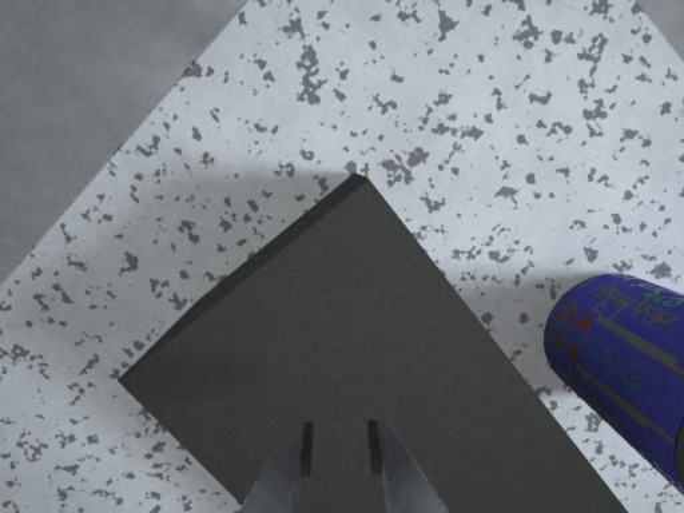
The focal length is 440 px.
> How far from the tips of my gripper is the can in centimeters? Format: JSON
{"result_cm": 14.0}
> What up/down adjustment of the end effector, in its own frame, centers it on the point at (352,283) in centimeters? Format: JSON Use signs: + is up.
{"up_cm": 3.0}
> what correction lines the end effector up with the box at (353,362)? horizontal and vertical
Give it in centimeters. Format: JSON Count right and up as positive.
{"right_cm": 0.5, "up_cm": 0.0}
